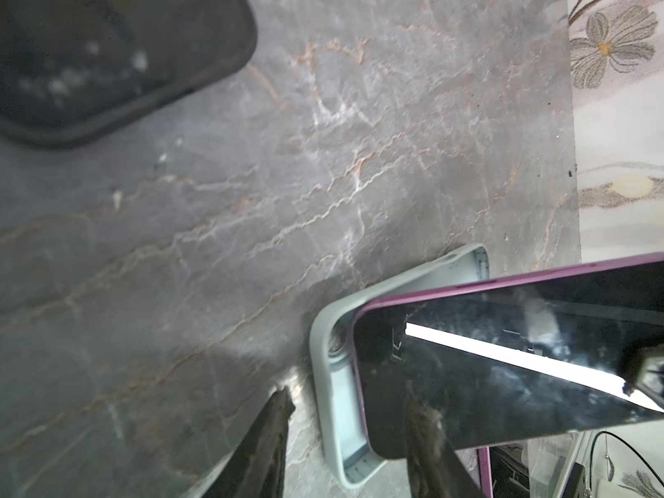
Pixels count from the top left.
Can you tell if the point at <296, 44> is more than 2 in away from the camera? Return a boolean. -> true
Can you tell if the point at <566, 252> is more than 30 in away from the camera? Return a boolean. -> false
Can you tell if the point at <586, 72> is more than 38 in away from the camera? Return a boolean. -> false
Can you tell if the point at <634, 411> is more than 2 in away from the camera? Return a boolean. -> true
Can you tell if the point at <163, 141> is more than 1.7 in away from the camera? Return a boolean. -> true
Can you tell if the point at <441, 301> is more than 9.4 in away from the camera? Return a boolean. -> false
